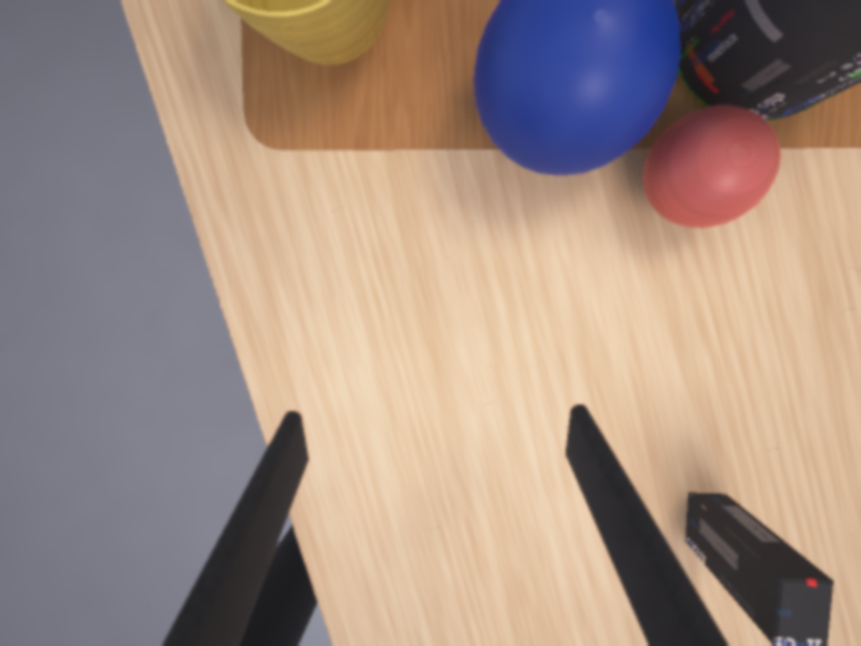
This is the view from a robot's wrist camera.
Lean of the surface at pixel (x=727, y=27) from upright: 0 degrees
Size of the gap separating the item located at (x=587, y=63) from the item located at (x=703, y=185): 0.8 cm
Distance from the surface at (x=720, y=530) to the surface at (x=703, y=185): 13.2 cm
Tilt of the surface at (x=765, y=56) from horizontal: 90 degrees
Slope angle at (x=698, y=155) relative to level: 35 degrees
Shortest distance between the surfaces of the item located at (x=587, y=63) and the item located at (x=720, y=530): 14.5 cm
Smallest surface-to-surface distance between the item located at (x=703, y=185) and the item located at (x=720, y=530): 11.5 cm
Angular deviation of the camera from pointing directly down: 7 degrees
